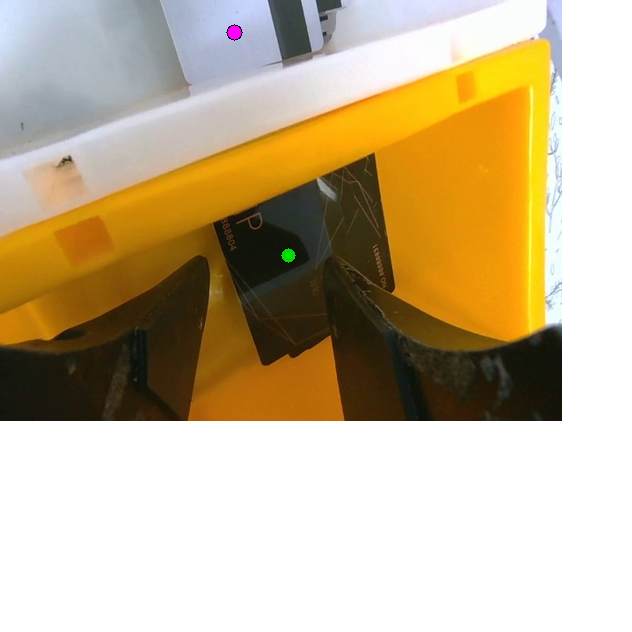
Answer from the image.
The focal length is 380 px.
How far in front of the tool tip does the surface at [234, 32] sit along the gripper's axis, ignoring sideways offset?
That'd be 5.9 centimeters.

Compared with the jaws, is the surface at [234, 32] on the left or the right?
left

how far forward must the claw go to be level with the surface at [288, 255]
Something like 0.8 centimeters.

